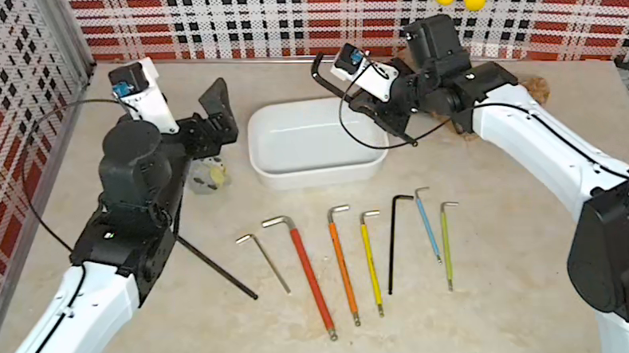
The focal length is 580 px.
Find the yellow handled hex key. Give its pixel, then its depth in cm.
(370, 255), 95.7 cm
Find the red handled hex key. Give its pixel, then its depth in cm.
(300, 251), 96.2 cm
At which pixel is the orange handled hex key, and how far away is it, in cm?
(343, 264), 94.2 cm
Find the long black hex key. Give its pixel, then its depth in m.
(179, 240), 0.976 m
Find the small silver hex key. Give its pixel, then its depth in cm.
(248, 236), 97.7 cm
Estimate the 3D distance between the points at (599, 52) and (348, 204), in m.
0.662
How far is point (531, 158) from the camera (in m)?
0.619
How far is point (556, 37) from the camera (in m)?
1.245
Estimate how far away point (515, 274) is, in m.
0.941
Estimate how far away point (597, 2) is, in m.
1.176
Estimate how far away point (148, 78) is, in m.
0.661
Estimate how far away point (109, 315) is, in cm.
52.3
